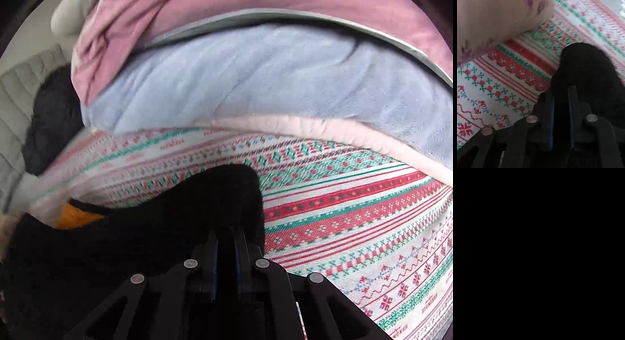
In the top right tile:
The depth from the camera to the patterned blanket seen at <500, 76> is 167 millimetres.
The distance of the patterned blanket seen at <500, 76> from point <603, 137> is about 133 millimetres.
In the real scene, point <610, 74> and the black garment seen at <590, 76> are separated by 30 millimetres, point to point.
